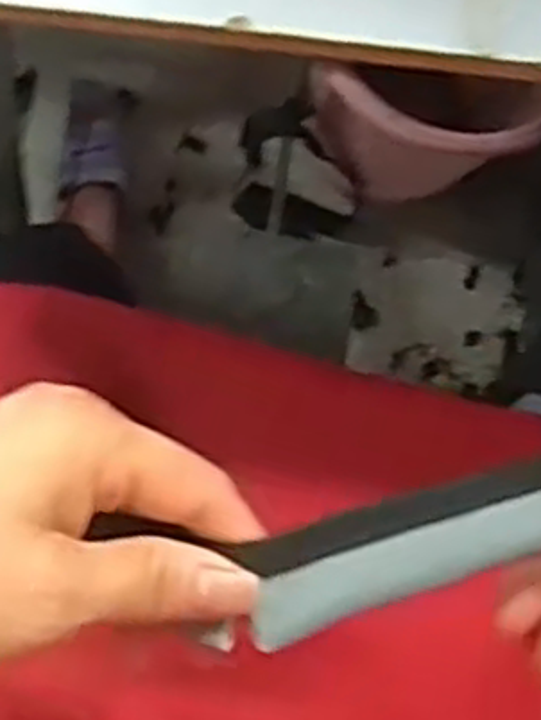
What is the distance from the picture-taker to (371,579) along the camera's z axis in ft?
1.115

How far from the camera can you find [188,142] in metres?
1.083

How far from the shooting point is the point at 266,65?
1097 mm

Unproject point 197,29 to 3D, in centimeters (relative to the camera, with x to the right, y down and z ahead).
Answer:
(-2.3, -10.5, 37.1)

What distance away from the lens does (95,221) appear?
0.977 m

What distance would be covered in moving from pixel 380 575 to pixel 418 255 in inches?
30.66

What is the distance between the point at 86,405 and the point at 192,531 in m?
0.047

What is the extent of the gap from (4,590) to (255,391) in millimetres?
293

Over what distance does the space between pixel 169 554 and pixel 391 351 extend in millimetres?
772

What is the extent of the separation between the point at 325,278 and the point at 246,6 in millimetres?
494

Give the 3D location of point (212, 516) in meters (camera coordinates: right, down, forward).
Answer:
(-0.016, 0.042, 0.318)

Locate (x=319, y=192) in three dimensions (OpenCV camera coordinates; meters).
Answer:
(0.044, -0.150, 1.058)

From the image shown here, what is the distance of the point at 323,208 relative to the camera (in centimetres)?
106.3

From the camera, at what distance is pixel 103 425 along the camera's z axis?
300mm

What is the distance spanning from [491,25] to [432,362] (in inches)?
27.62

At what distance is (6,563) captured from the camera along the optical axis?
0.280m

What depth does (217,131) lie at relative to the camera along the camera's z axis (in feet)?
3.566

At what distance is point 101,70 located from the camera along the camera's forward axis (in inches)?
43.48
